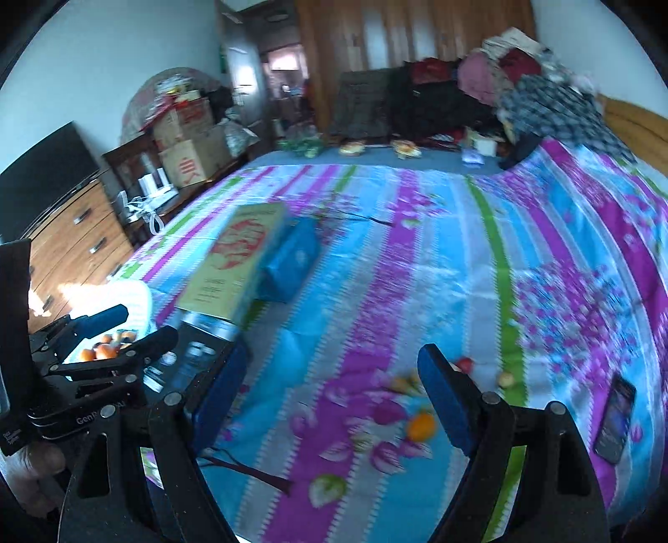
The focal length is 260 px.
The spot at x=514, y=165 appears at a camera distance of 77.7 centimeters.
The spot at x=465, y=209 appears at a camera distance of 63.7 centimeters.
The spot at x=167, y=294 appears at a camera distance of 50.3 centimeters.
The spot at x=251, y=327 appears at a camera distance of 41.5 centimeters.
